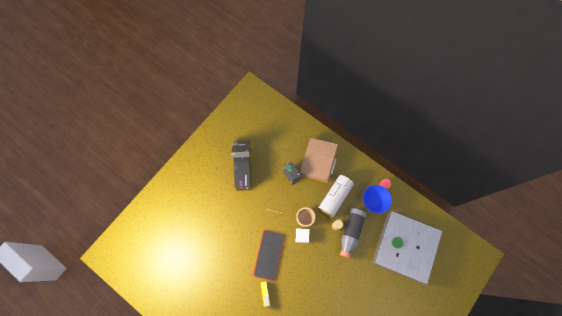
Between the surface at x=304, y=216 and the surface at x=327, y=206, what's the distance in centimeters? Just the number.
8.7
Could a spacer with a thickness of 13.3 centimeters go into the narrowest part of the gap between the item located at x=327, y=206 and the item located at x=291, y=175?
no
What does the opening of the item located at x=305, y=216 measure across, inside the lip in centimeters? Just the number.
4.9
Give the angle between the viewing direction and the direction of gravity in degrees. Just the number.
16
